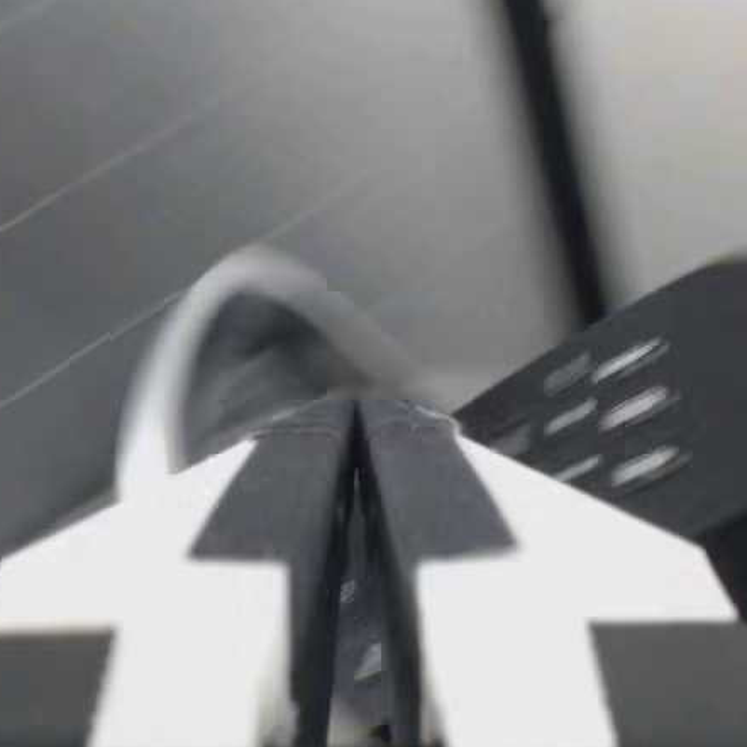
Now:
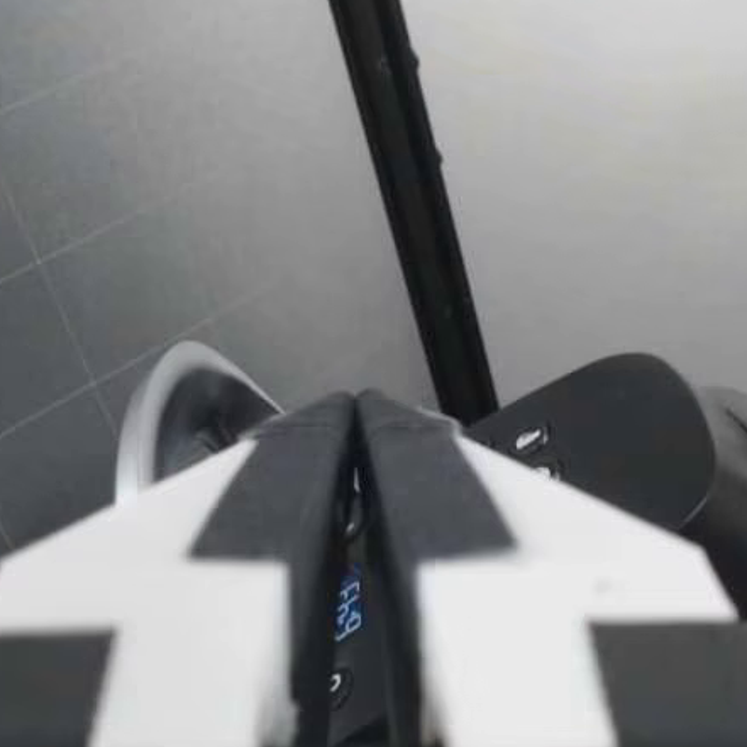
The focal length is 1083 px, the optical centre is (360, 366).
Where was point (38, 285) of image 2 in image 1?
[107, 192]
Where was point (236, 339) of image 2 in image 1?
[331, 239]
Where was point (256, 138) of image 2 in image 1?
[341, 10]
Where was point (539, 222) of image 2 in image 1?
[676, 86]
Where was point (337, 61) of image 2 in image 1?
out of view
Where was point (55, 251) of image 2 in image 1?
[122, 154]
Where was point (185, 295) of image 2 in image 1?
[271, 193]
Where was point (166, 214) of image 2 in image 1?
[244, 104]
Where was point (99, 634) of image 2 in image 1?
on the gripper
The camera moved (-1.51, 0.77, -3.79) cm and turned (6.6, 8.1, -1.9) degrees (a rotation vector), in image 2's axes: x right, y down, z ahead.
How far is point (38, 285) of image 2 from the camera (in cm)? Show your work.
Match in image 1: (107, 192)
Lens distortion: small
With the camera's turn undone = (107, 192) rotated by (-6.6, -8.1, 1.9) degrees = (-53, 302)
Disparity in x = -53 - 38 = -91 px
Pixels from centre = -53 - 360 = -413 px
Depth = (focal length × move right - pixels from centre × move ahead) / disparity = (1083 × (-1.51) - (-413) × (-3.79)) / (-91) = (-1635.33 - 1565.27) / (-91) = -3200.6 / (-91) = 35.2 cm
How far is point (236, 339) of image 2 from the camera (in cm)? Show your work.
Match in image 1: (331, 239)
Lens distortion: small
With the camera's turn undone = (331, 239) rotated by (-6.6, -8.1, 1.9) degrees = (179, 360)
Disparity in x = 179 - 236 = -57 px
Pixels from centre = 179 - 360 = -181 px
Depth = (focal length × move right - pixels from centre × move ahead) / disparity = (1083 × (-1.51) - (-181) × (-3.79)) / (-57) = (-1635.33 - 685.99) / (-57) = -2321.32 / (-57) = 40.7 cm
